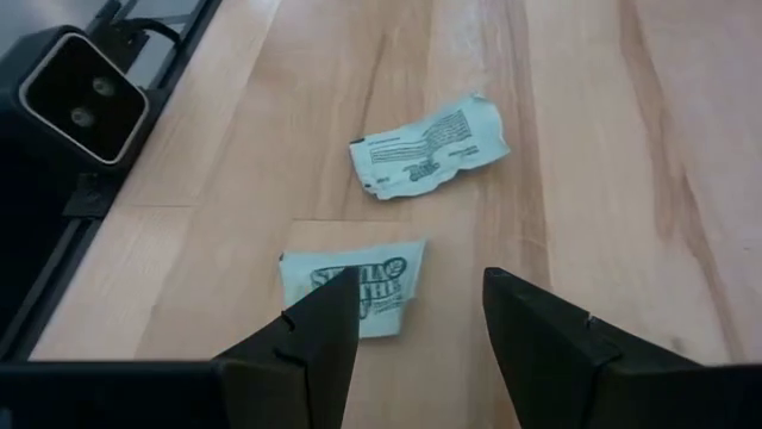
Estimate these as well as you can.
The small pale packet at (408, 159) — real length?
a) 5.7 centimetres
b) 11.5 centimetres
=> a
